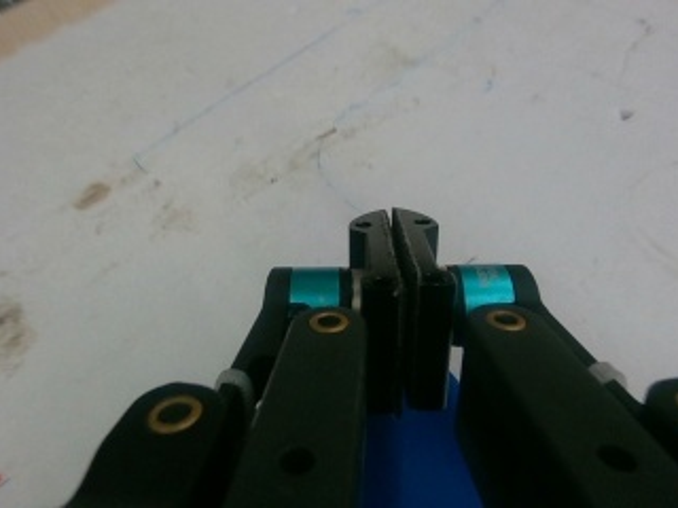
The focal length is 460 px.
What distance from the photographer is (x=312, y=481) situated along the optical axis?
0.154 ft

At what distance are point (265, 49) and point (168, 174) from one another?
92mm

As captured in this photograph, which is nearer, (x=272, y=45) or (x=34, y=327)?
(x=34, y=327)

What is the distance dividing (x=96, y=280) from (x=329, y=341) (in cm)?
14.1

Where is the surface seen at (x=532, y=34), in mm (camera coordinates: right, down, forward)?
(97, -110, 228)

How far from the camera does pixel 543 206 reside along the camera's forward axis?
0.173 m

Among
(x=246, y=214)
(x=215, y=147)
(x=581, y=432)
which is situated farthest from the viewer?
(x=215, y=147)

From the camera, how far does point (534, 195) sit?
17.6cm

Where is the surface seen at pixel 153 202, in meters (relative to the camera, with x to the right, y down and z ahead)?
(-0.078, -0.022, 0.195)

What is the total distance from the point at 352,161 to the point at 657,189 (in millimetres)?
118

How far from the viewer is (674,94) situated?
19.7 centimetres

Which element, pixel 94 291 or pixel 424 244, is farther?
pixel 94 291

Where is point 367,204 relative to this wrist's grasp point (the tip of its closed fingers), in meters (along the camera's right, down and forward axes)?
(0.002, -0.026, 0.070)

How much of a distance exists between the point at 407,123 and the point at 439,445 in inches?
5.48

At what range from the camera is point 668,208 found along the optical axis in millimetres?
167

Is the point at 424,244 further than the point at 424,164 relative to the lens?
No

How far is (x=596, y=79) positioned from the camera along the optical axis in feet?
0.677

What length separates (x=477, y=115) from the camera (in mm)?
202

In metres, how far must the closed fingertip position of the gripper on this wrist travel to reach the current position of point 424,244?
0.019

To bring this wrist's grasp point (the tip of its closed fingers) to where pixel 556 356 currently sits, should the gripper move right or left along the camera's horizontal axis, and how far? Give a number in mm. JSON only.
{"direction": "right", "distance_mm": 22}

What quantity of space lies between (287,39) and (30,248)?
6.37 inches

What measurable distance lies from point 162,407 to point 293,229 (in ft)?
0.409

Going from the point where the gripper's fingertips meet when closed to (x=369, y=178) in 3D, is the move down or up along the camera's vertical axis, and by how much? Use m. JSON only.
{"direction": "up", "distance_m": 0.037}

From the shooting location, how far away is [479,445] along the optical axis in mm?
71

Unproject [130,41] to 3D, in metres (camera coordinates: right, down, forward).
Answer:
(-0.119, -0.122, 0.263)

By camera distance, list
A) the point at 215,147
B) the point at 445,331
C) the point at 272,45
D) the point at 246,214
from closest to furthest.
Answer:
the point at 445,331
the point at 246,214
the point at 215,147
the point at 272,45

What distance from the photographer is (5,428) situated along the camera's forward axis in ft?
0.494
